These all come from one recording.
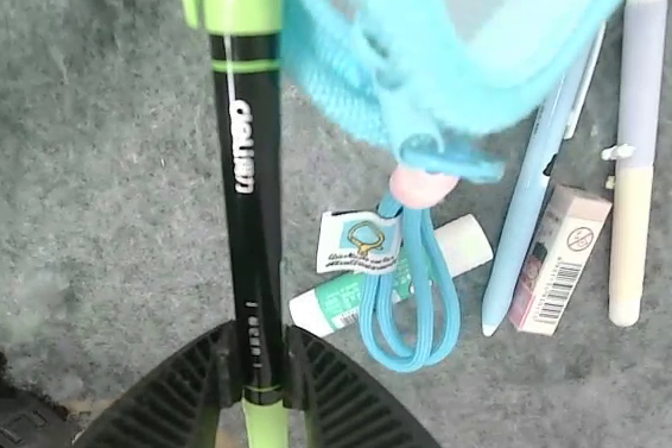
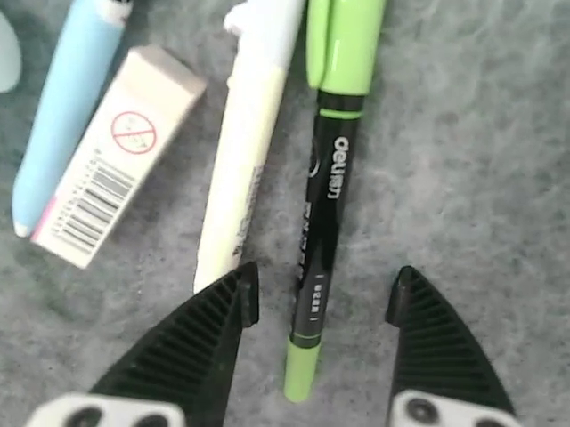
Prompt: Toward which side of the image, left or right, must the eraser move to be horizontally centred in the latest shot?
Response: right

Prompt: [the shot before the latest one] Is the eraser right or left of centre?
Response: right

